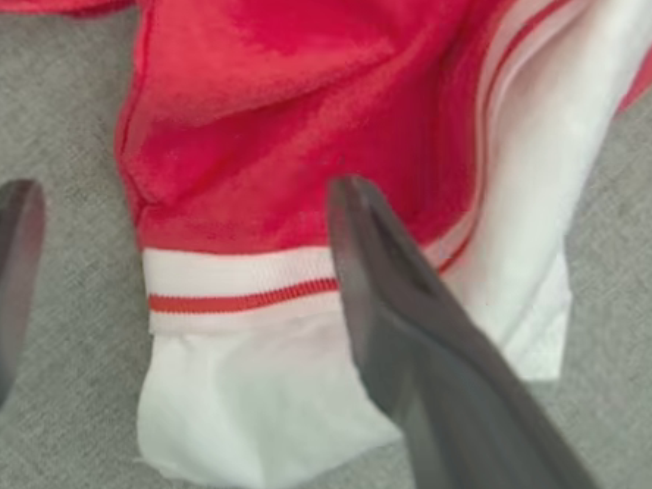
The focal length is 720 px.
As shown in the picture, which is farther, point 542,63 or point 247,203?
point 247,203

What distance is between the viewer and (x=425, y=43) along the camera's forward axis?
0.16 meters

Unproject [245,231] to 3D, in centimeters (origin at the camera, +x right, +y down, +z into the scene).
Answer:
(-1.8, -0.3, 16.1)

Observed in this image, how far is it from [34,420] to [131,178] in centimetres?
6.4

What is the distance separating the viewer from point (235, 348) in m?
0.16

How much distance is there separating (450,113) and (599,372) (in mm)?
93

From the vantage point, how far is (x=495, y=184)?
0.471ft

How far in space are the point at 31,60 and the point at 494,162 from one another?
0.10 metres

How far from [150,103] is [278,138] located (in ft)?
0.10

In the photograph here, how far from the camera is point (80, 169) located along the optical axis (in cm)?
16.1

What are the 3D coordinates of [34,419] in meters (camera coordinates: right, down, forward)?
(-0.069, 0.043, 0.167)

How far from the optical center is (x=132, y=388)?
0.569ft

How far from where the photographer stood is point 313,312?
0.538 ft

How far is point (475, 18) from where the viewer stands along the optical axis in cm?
16.2

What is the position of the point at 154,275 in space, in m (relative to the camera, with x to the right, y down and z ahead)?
(-0.037, 0.007, 0.155)

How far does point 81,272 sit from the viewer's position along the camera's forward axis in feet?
0.54

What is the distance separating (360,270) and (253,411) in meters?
0.07

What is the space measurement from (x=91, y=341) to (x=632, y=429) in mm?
152

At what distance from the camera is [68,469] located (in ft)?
0.56
